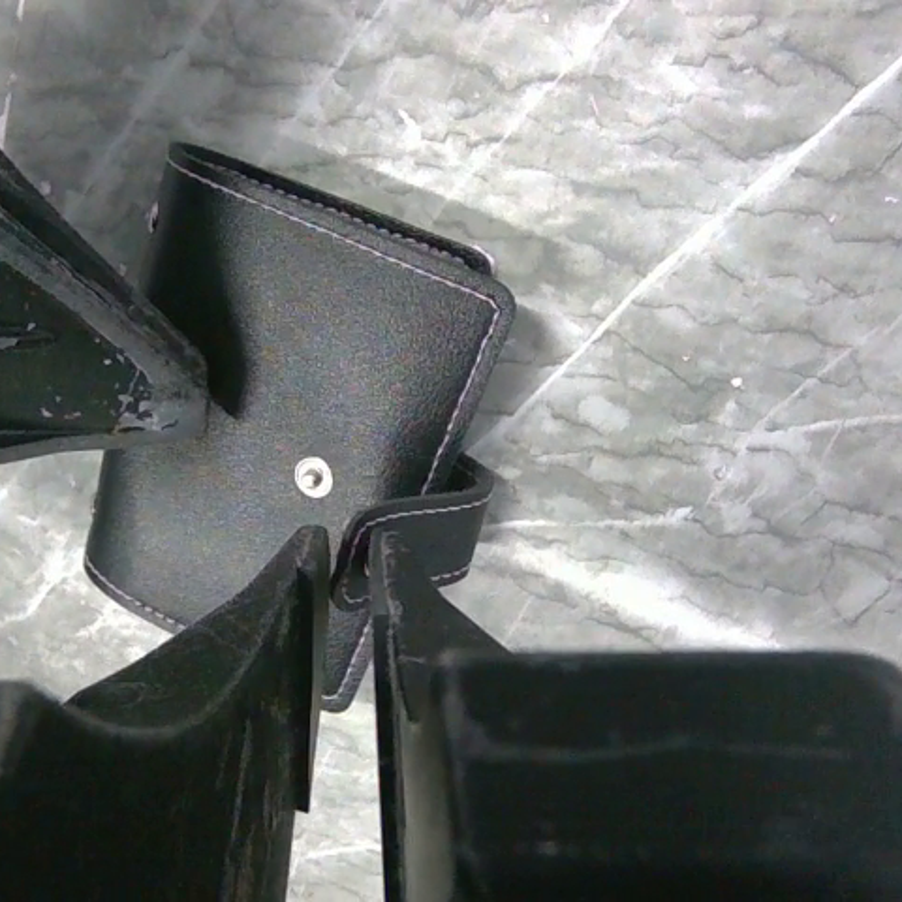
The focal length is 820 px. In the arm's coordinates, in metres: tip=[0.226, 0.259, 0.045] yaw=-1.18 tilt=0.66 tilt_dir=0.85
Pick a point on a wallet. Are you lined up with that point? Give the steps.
Wallet: pixel (341, 311)
Spot straight below the gripper: (384, 513)
Offset right in the image ≈ -0.009 m
Offset up in the image ≈ 0.041 m
Image right, in the arm's axes = (cos(yaw), sin(yaw)) = (cos(-1.18), sin(-1.18)) = (0.381, -0.925)
Image up, in the arm's axes = (-sin(yaw), cos(yaw)) = (0.925, 0.381)
Move = offset right × image right + offset up × image up = -0.009 × (0.381, -0.925) + 0.041 × (0.925, 0.381) = (0.034, 0.024) m
New position = tip + move = (0.226, 0.259) + (0.034, 0.024) = (0.260, 0.283) m
Distance to move = √(0.034² + 0.024²) = 0.042 m
Lined up (within 0.02 m)? 0.042 ≥ 0.02, so no
